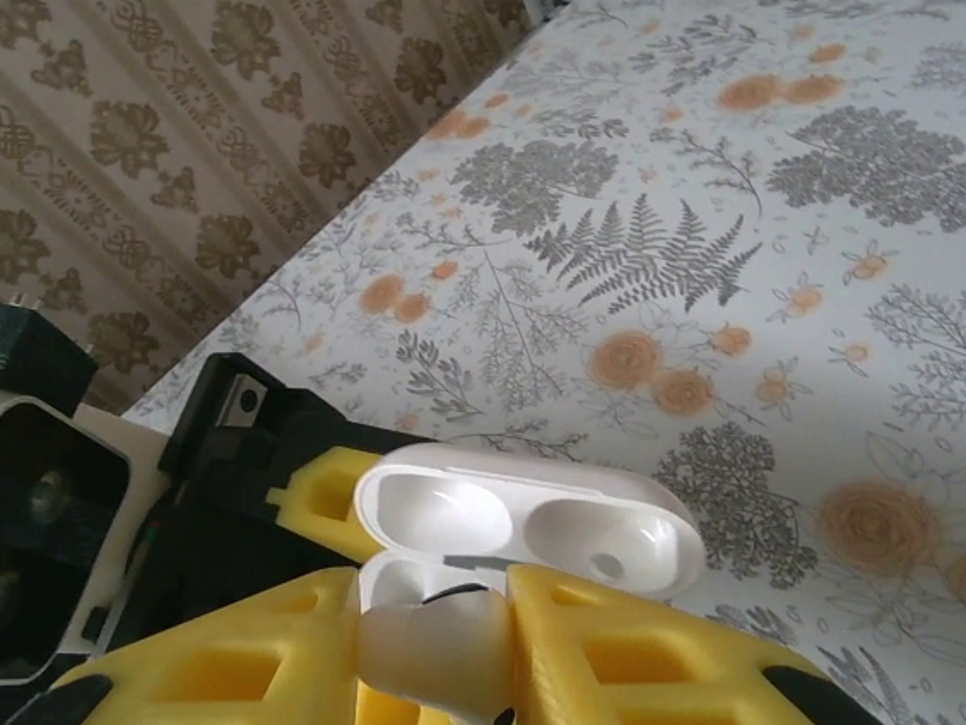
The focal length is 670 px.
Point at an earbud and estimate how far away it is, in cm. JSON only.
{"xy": [438, 652], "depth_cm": 7.6}
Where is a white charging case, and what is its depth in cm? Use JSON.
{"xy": [457, 513], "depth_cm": 11.9}
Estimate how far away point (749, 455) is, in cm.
31.4
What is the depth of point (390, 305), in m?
0.517
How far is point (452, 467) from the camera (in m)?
0.115
